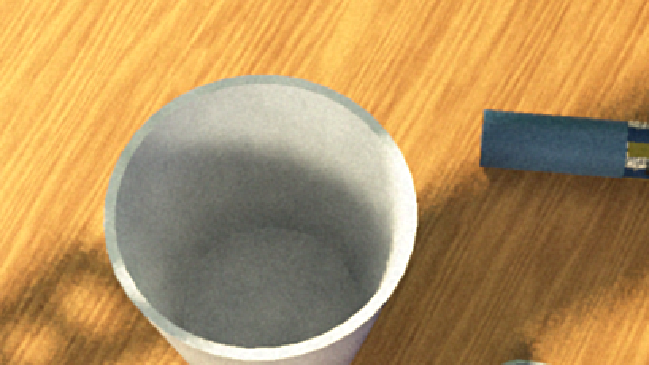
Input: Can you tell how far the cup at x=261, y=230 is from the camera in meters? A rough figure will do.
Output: 0.59 m
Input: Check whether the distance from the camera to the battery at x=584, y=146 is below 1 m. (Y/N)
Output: Y
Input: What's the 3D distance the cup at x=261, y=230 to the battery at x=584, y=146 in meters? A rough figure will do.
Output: 0.10 m
